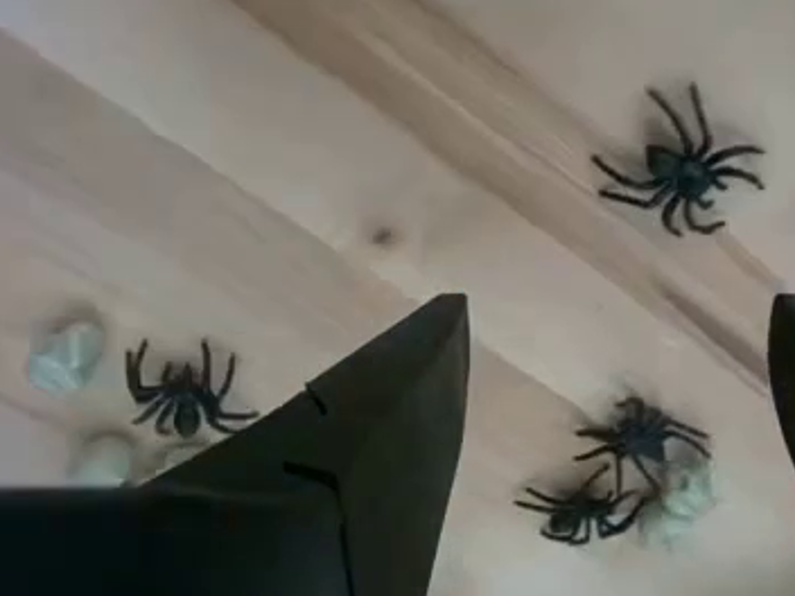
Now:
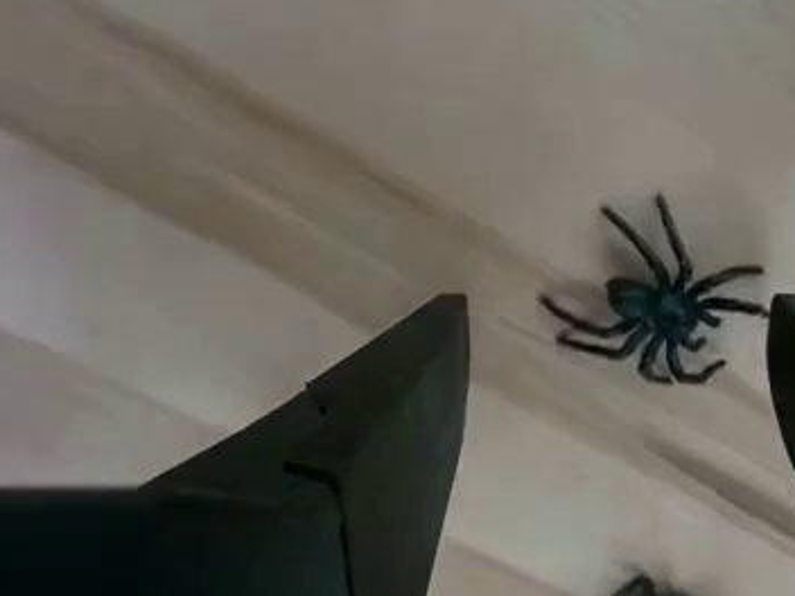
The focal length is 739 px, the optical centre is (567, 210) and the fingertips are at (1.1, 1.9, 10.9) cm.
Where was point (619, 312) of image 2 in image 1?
[652, 171]
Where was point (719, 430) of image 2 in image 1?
[712, 279]
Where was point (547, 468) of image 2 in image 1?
[575, 297]
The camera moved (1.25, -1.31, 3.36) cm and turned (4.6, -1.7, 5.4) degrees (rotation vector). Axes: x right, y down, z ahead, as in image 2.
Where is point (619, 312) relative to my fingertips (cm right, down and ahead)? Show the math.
Same point in image 1: (652, 171)
Lens distortion: small
With the camera's turn undone = (652, 171) rotated by (-4.6, 1.7, -5.4) degrees = (673, 221)
Disparity in y = 221 - 312 = -91 px
Pixels from centre = 221 - 210 = 11 px
Depth = (focal length * move down - pixels from centre * move ahead) / disparity = (739 * (-1.31) - 11 * 3.36) / (-91) = (-968.09 - 36.96) / (-91) = -1005.05 / (-91) = 11.0 cm
Right of the camera = (x - centre x) * depth / focal length = (619 - 567) * 11.0 / 739 = 0.8 cm
Down from the camera = (y - centre y) * depth / focal length = (312 - 210) * 11.0 / 739 = 1.5 cm
Offset = (right, down, depth) - fingertips = (0.8, 1.5, 11.0) - (1.1, 1.9, 10.9) = (-0.3, -0.4, 0.1) cm
Is that point where the fingertips would close? yes
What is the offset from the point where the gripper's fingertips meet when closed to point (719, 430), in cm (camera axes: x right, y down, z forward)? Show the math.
Same point in image 1: (712, 279)
Lens distortion: small
With the camera's turn undone = (712, 279) rotated by (-4.6, 1.7, -5.4) degrees = (745, 325)
Disparity in y = 325 - 430 = -105 px
Pixels from centre = 325 - 210 = 115 px
Depth = (focal length * move down - pixels from centre * move ahead) / disparity = (739 * (-1.31) - 115 * 3.36) / (-105) = (-968.09 - 386.4) / (-105) = -1354.49 / (-105) = 12.9 cm
Right of the camera = (x - centre x) * depth / focal length = (719 - 567) * 12.9 / 739 = 2.7 cm
Down from the camera = (y - centre y) * depth / focal length = (430 - 210) * 12.9 / 739 = 3.8 cm
Offset = (right, down, depth) - fingertips = (2.7, 3.8, 12.9) - (1.1, 1.9, 10.9) = (1.6, 1.9, 2.0) cm
Is that point where the fingertips would close? no
